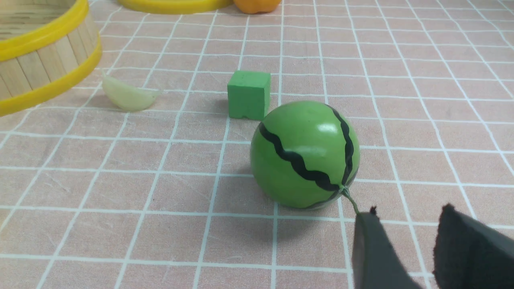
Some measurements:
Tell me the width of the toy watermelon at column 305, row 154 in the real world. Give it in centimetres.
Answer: I'd put it at 7 centimetres.
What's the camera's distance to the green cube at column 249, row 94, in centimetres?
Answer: About 33 centimetres.
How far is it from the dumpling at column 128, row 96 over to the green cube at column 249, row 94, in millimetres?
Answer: The distance is about 120 millimetres.
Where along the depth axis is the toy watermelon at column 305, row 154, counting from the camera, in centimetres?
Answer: Approximately 23 centimetres.
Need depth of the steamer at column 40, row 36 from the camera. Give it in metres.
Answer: Around 0.34 metres.
